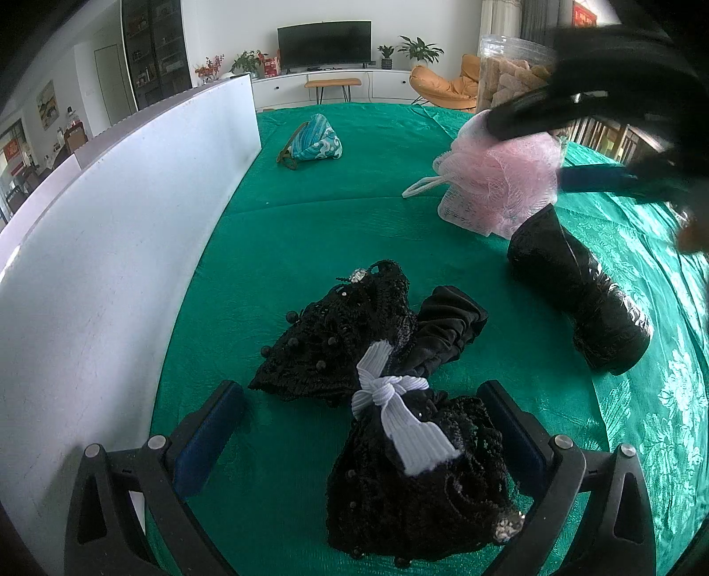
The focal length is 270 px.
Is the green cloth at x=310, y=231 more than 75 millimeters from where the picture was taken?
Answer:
Yes
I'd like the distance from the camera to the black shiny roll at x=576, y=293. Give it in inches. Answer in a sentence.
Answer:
The camera sees the black shiny roll at x=576, y=293 at a depth of 4.7 inches.
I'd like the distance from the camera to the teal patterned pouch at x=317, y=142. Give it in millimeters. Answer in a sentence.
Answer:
The teal patterned pouch at x=317, y=142 is at a depth of 230 millimeters.
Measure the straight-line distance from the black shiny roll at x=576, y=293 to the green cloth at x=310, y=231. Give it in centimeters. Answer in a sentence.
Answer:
Between the black shiny roll at x=576, y=293 and the green cloth at x=310, y=231, the distance is 17.3 centimeters.
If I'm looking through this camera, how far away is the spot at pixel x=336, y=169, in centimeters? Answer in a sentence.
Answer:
In camera coordinates, the spot at pixel x=336, y=169 has a depth of 23.4 centimeters.
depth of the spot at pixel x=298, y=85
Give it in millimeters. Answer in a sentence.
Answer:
The depth of the spot at pixel x=298, y=85 is 1954 millimeters.
